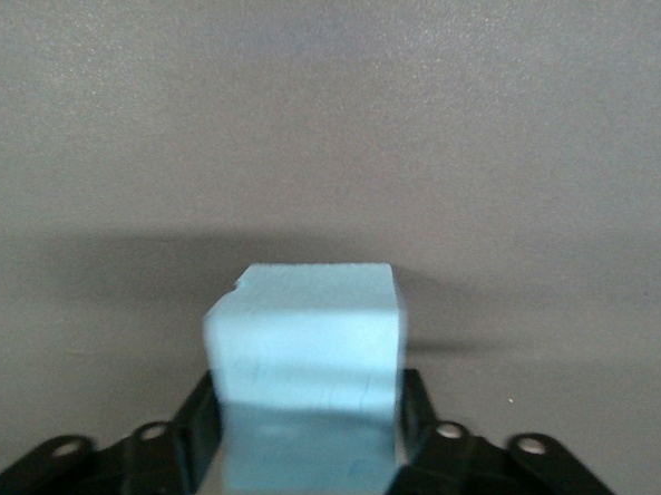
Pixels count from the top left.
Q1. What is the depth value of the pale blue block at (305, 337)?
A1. 5.0 in.

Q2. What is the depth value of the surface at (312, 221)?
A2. 7.1 in.

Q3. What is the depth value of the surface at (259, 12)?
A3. 6.5 in.

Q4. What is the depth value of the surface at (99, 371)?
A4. 7.8 in.

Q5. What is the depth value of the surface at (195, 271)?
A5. 7.3 in.

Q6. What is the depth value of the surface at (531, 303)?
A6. 7.3 in.

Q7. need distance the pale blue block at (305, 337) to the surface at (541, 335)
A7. 4.6 in.

